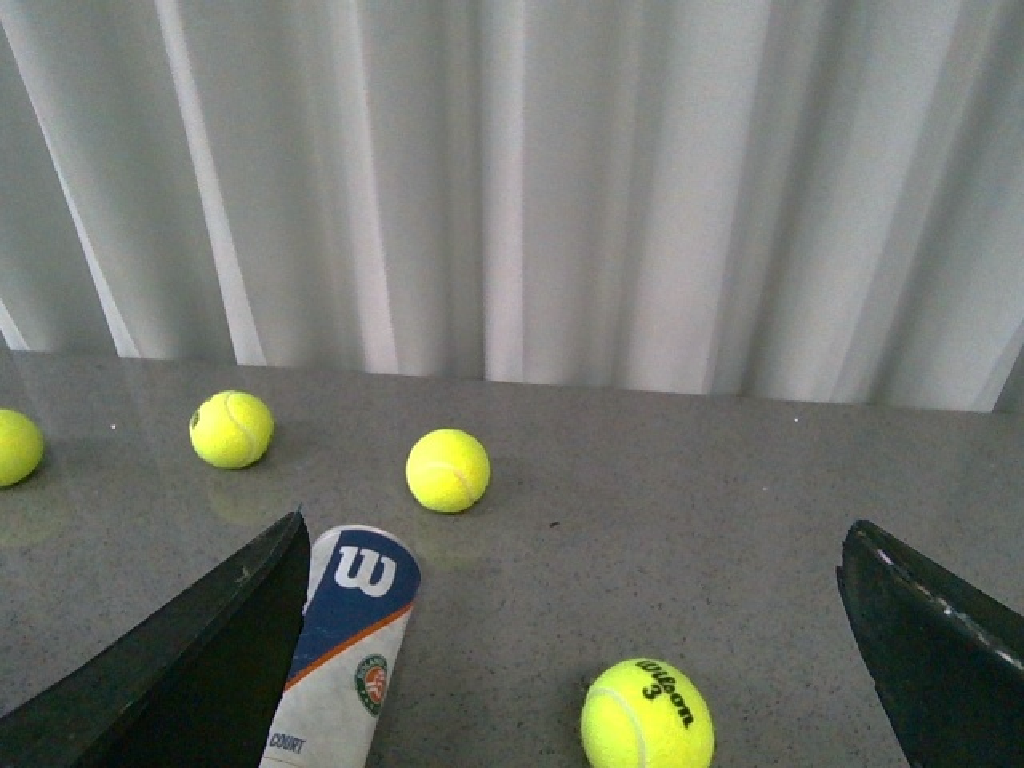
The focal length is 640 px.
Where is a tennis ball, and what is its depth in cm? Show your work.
Pixel: (644, 714)
Opposite edges: (581, 712), (709, 712)
Apparent span = 709 - 581 = 128 px
Real span ≈ 6.6 cm
Distance from the camera = focal length × real span / apparent span = 640 × 6.6 / 128 = 33.0 cm
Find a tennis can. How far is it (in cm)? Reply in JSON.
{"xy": [356, 632], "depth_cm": 34.9}
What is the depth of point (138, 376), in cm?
72.2
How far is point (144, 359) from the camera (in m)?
0.76
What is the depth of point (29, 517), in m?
0.52
